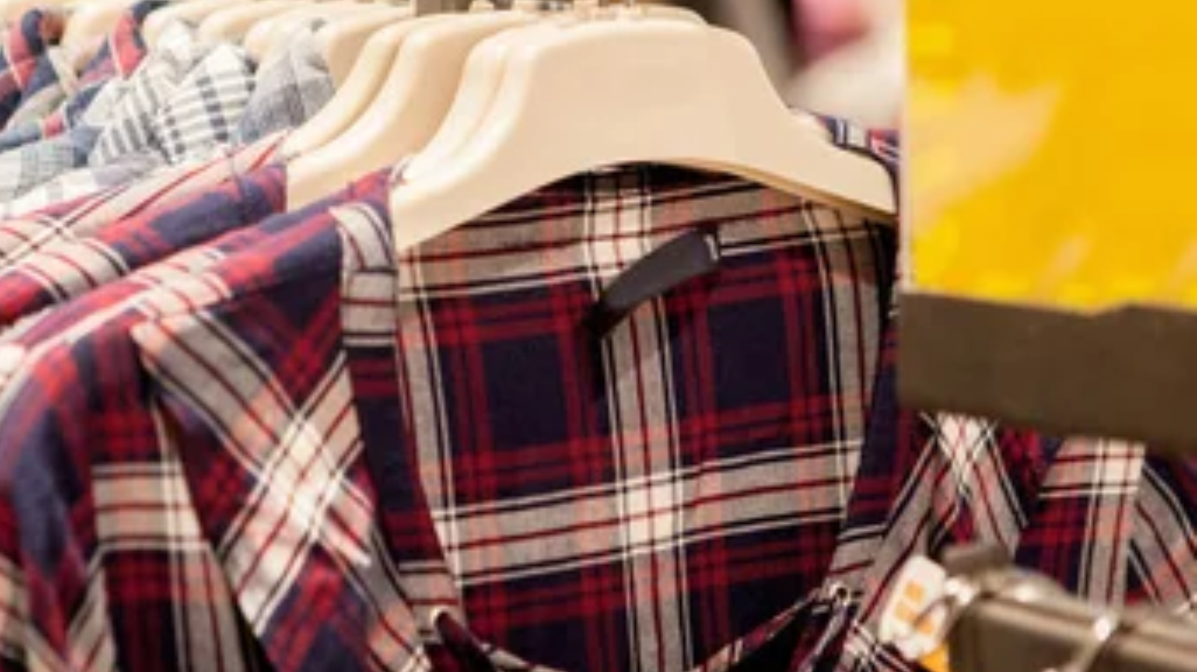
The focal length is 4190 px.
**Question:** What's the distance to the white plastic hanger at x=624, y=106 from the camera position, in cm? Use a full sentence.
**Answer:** The distance from the camera to the white plastic hanger at x=624, y=106 is 334.2 cm.

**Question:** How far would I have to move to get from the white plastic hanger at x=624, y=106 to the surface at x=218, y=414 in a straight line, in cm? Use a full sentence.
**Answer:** The segment joining the white plastic hanger at x=624, y=106 and the surface at x=218, y=414 has a length of 43.9 cm.

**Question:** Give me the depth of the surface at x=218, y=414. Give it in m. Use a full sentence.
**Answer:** From the lens, the surface at x=218, y=414 is about 3.165 m away.

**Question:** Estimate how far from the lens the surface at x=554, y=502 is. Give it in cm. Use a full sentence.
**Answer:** The z-distance from the camera to the surface at x=554, y=502 is 350.4 cm.

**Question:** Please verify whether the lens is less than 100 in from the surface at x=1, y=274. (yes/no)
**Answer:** No

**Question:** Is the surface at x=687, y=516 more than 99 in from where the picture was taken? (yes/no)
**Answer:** Yes

